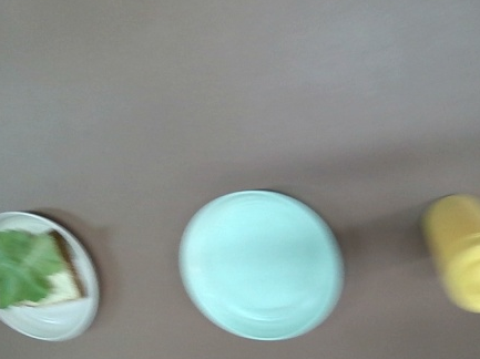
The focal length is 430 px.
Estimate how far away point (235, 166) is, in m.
0.525
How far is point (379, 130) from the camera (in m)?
0.477
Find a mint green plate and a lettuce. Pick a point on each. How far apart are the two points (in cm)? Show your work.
Mint green plate: at (261, 263), depth ≈ 54.9 cm
Lettuce: at (17, 259), depth ≈ 60.6 cm
Offset across the image ≈ 35.0 cm
Depth offset = 60.6 - 54.9 = 5.7 cm
Distance = sqrt(offset across the image^2 + depth offset^2) = sqrt(35.0^2 + 5.7^2) = 35.5 cm
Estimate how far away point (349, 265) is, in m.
0.533
